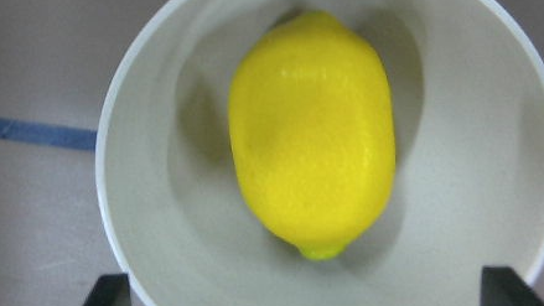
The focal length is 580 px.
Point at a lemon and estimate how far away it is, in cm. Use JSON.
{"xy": [310, 97], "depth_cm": 19.5}
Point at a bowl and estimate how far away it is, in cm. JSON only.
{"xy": [481, 180], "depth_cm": 21.6}
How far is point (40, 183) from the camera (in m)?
0.266
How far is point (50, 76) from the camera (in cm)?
25.9
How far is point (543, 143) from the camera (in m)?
0.186
